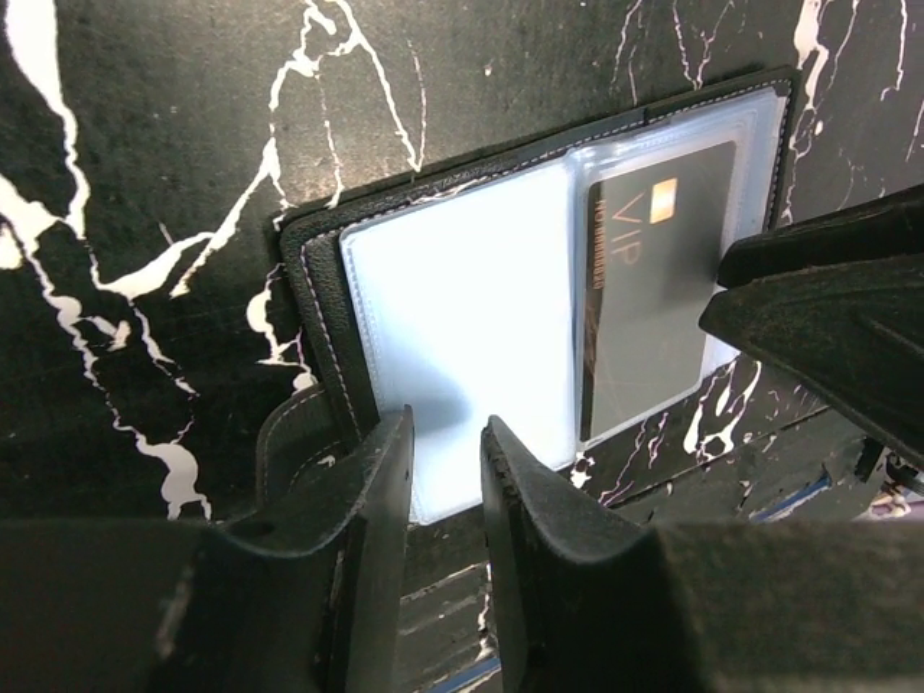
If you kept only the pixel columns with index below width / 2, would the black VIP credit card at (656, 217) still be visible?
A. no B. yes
A. no
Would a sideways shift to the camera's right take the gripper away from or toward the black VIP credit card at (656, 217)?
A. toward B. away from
A. toward
